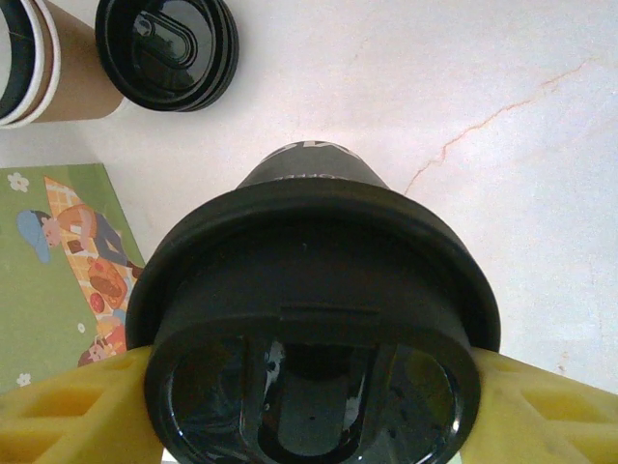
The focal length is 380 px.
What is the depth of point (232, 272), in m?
0.071
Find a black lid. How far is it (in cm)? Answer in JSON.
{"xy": [164, 48], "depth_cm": 26.1}
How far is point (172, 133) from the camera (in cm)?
30.6
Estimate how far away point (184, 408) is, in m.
0.079
